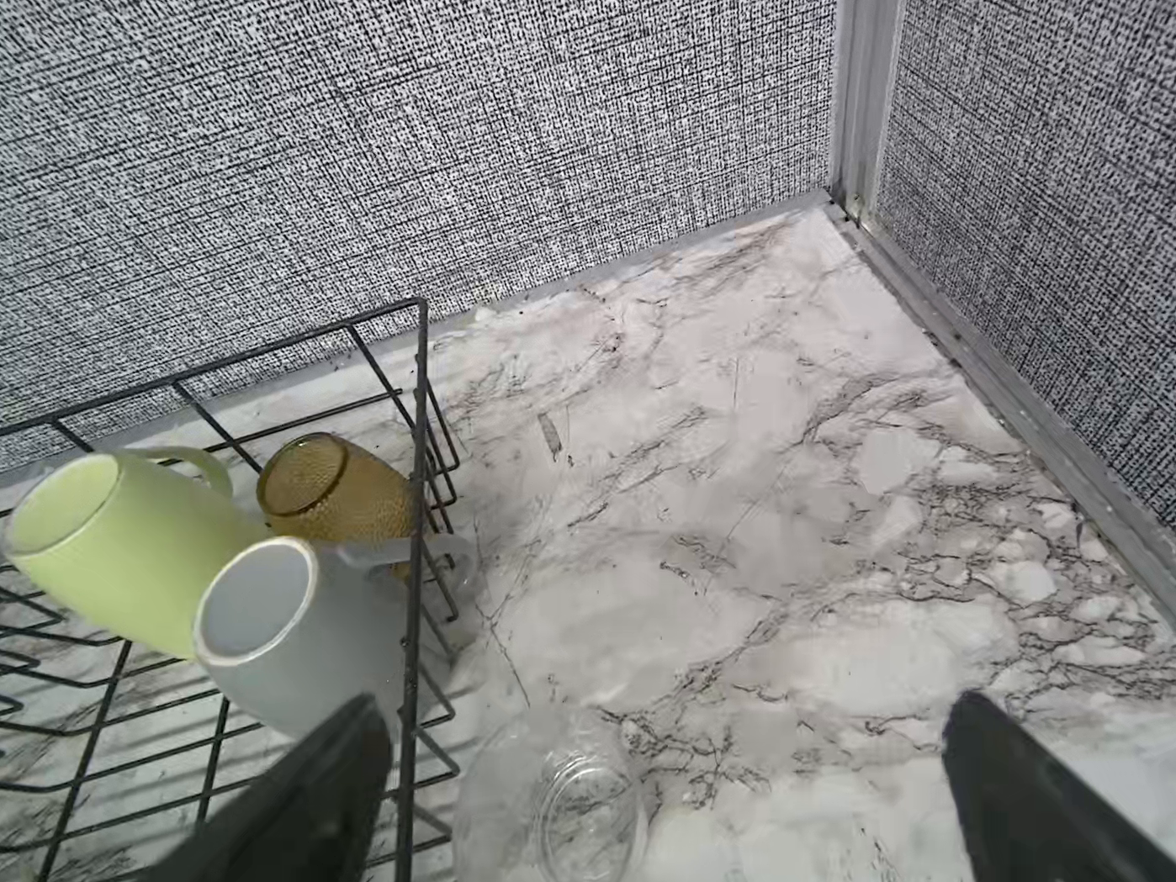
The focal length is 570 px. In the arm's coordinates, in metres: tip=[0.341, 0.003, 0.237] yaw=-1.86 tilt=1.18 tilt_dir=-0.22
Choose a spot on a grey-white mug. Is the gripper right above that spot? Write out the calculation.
Grey-white mug: at (301, 608)
Where the gripper would land: (736, 854)
Gap right in the picture ≈ -0.162 m
Gap up in the picture ≈ 0.071 m
Picture right, in the arm's axes = (cos(yaw), sin(yaw)) = (cos(-1.86), sin(-1.86)) = (-0.285, -0.958)
Picture up, in the arm's axes = (-sin(yaw), cos(yaw)) = (0.958, -0.285)
Move = gap right × picture right + gap up × picture up = -0.162 × (-0.285, -0.958) + 0.071 × (0.958, -0.285) = (0.114, 0.135) m
New position = tip + move = (0.341, 0.003) + (0.114, 0.135) = (0.455, 0.138) m
Distance to move = √(0.114² + 0.135²) = 0.177 m
Lined up (within 0.02 m)? 0.177 ≥ 0.02, so no
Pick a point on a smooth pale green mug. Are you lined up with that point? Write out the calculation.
Smooth pale green mug: at (122, 535)
Where the gripper would land: (736, 854)
Gap right in the picture ≈ -0.287 m
Gap up in the picture ≈ 0.118 m
Picture right, in the arm's axes = (cos(yaw), sin(yaw)) = (cos(-1.86), sin(-1.86)) = (-0.285, -0.958)
Picture up, in the arm's axes = (-sin(yaw), cos(yaw)) = (0.958, -0.285)
Move = gap right × picture right + gap up × picture up = -0.287 × (-0.285, -0.958) + 0.118 × (0.958, -0.285) = (0.195, 0.241) m
New position = tip + move = (0.341, 0.003) + (0.195, 0.241) = (0.536, 0.244) m
Distance to move = √(0.195² + 0.241²) = 0.310 m
Lined up (within 0.02 m)? 0.310 ≥ 0.02, so no
